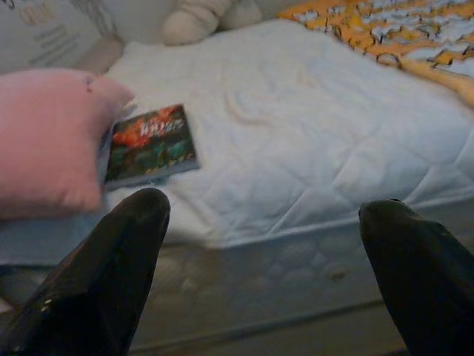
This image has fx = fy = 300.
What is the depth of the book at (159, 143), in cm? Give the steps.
Actual size ≈ 13.6 cm
Edges: (109, 158), (191, 135)
Size in the image = sqrt((191 - 109)^2 + (158 - 135)^2) = 85 px
Depth = focal length * actual size / size in the image = 300 * 13.6 / 85 = 48.0 cm
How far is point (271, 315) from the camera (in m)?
0.53
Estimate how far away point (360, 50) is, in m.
0.75
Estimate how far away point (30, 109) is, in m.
0.42
